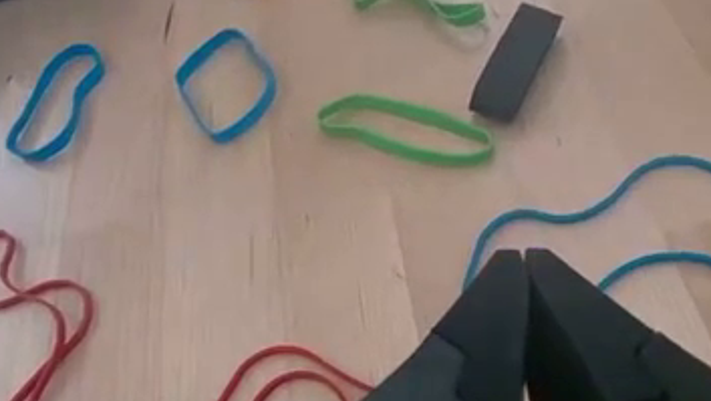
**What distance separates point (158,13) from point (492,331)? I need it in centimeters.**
34.1

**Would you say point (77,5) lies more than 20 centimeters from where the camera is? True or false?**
True

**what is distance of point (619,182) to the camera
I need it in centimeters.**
23.8

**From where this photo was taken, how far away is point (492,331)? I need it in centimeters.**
7.7

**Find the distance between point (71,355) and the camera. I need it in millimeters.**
265

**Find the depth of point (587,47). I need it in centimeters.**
27.8

